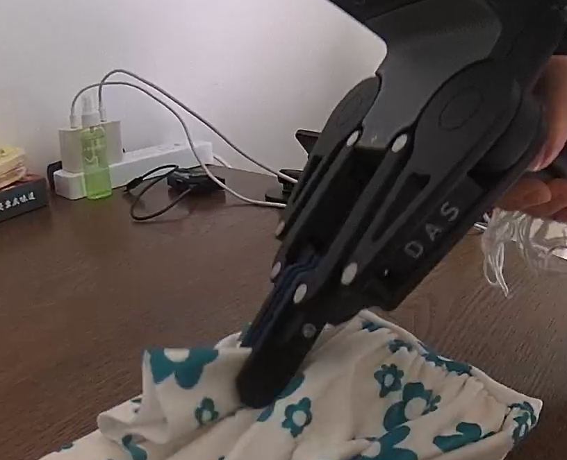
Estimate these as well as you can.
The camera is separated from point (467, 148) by 13 centimetres.
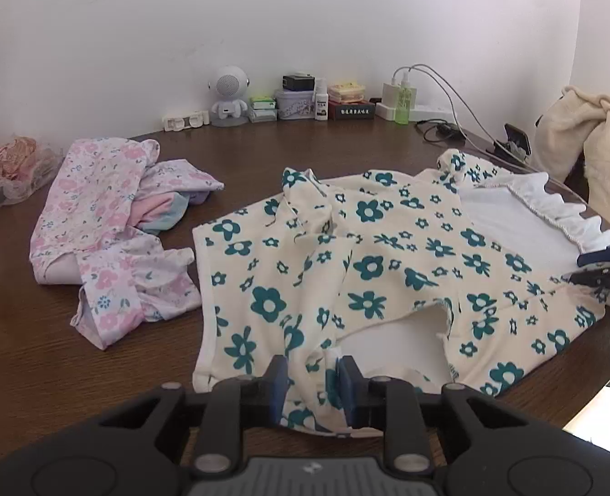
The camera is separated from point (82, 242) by 29 centimetres.
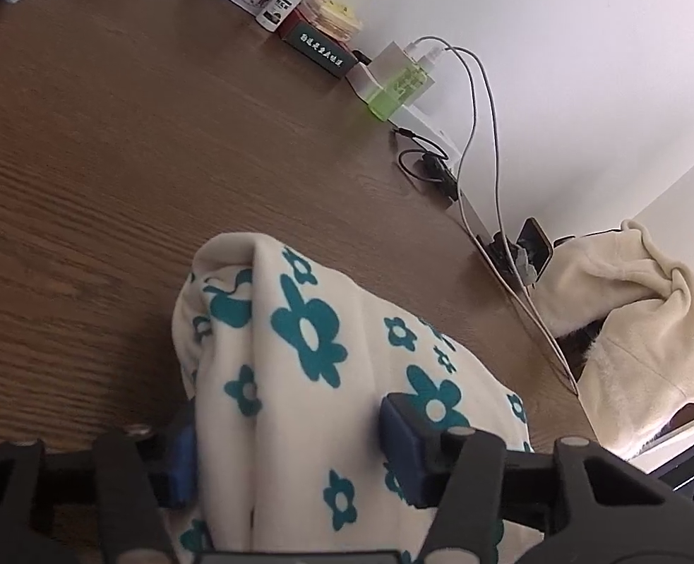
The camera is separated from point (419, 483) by 10 centimetres.
